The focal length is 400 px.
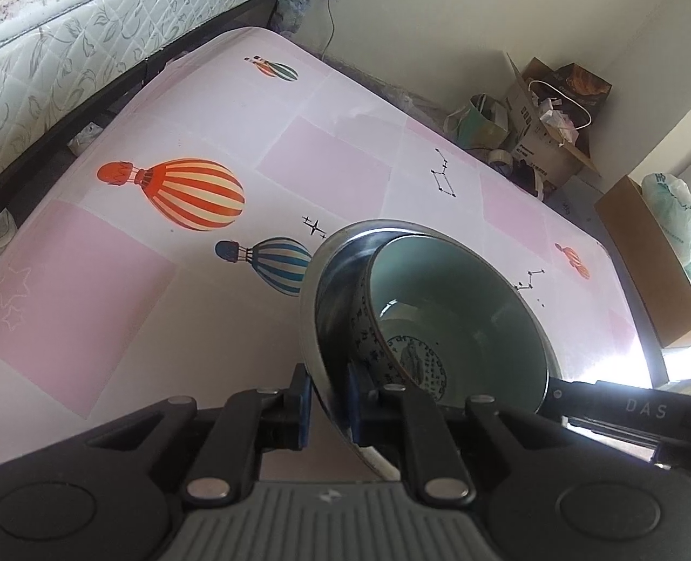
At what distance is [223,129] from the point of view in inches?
11.10

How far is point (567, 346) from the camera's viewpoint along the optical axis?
331 mm

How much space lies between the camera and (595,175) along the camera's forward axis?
1240 mm

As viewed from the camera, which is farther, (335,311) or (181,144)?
(181,144)

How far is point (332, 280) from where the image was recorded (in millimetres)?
180

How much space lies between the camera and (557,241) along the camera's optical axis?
17.23 inches

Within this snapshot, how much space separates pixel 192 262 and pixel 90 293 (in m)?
0.060

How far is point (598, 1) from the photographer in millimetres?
1110

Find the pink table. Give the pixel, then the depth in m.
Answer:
(108, 287), 0.180 m

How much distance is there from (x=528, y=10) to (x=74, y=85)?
1.619 m

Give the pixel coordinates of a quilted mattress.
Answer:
(1, 72)

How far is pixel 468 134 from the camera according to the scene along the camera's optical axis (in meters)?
1.412

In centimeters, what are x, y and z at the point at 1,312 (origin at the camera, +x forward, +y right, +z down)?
(14.3, -16.7, 1.6)

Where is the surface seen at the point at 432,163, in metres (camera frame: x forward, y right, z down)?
(0.403, 0.091, -0.122)

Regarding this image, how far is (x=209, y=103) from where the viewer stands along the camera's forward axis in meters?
0.293

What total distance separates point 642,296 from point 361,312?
816 mm

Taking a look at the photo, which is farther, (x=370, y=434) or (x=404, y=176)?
(x=404, y=176)

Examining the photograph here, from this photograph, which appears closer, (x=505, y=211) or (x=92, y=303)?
(x=92, y=303)

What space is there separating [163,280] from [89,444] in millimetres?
143

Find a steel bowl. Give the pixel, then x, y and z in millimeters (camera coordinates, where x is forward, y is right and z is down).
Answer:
(333, 287), at (179, -5, 3)

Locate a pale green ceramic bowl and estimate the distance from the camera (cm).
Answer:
[454,309], 22.2 cm
